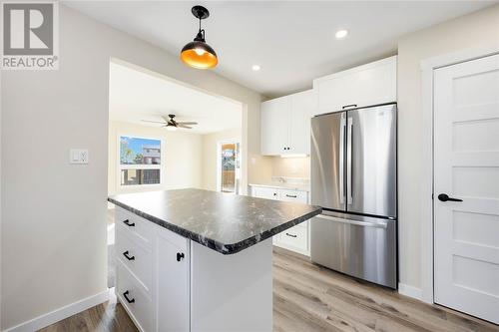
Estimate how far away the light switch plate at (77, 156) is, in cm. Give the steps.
Edge pixels: (69, 156), (88, 156)
Real span ≈ 16.4 cm
Span in pixels = 88 - 69 = 19 px
Focal length ≈ 210 px
Distance = focal length × real span / span in pixels = 210 × 16.4 / 19 = 181.3 cm
